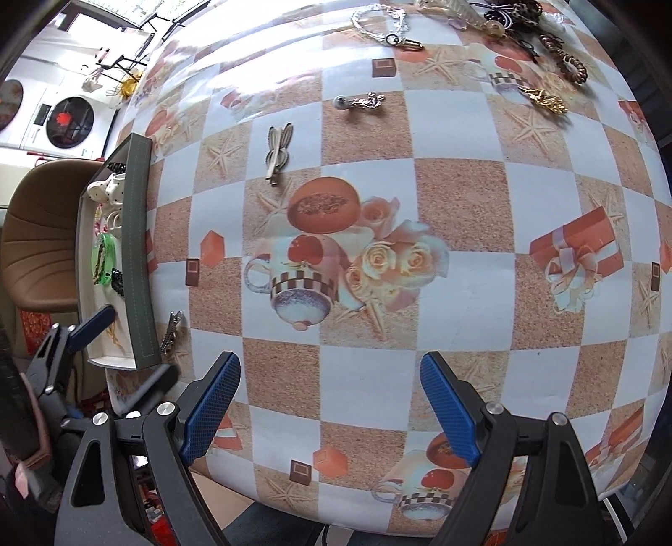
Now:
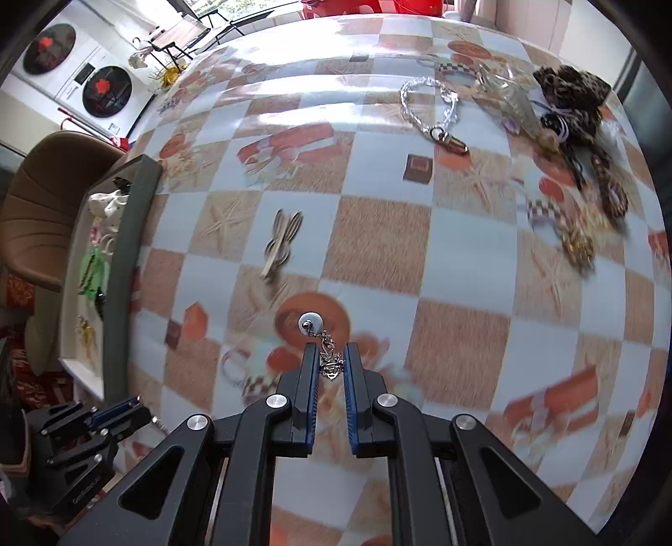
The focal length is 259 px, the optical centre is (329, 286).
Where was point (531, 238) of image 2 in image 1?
[500, 100]
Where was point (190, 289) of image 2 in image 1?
[201, 223]
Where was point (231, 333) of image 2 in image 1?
[248, 243]
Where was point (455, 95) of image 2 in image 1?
[401, 11]
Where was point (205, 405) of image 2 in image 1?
[236, 326]
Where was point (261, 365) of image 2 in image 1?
[283, 261]
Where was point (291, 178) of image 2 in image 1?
[275, 102]
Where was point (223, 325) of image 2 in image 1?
[239, 239]
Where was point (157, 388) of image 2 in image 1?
[186, 334]
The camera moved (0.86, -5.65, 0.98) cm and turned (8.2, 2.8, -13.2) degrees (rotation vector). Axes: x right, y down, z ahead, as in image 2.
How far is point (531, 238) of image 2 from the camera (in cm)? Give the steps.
In image 1: (500, 100)
Lens distortion: too large to triangulate
Estimated depth: about 14.0 cm
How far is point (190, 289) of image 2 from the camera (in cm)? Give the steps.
In image 1: (201, 223)
Lens distortion: too large to triangulate
Estimated depth: about 20.2 cm
